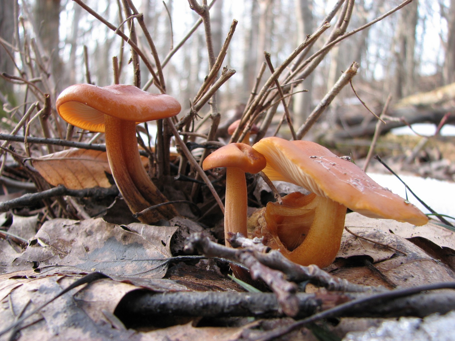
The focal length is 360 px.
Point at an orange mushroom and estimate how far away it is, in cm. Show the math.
Position in the image: (322, 201)
Opposite edges: (263, 171), (424, 223)
Apparent span = sqrt((424 - 263)^2 + (223 - 171)^2) = 169 px
Real span: about 4.5 cm
Distance = focal length * real span / apparent span = 360 * 4.5 / 169 = 9.6 cm
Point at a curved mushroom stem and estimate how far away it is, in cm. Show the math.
Position in the image: (132, 171)
Opposite edges: (107, 115), (156, 221)
Apparent span = sqrt((156 - 107)^2 + (221 - 115)^2) = 117 px
Real span: about 3.8 cm
Distance = focal length * real span / apparent span = 360 * 3.8 / 117 = 11.7 cm
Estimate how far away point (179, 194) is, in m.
0.14
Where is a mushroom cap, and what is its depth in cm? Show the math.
Position in the image: (334, 179)
Opposite edges: (255, 144), (426, 222)
Apparent span = sqrt((426 - 255)^2 + (222 - 144)^2) = 188 px
Real span: about 4.4 cm
Distance = focal length * real span / apparent span = 360 * 4.4 / 188 = 8.4 cm
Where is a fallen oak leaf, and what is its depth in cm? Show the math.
Position in the image: (76, 168)
Opposite edges: (33, 165), (145, 166)
Apparent span = sqrt((145 - 33)^2 + (166 - 165)^2) = 112 px
Real span: about 4.1 cm
Distance = focal length * real span / apparent span = 360 * 4.1 / 112 = 13.2 cm
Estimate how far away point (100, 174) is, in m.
0.14
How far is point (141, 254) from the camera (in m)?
0.10
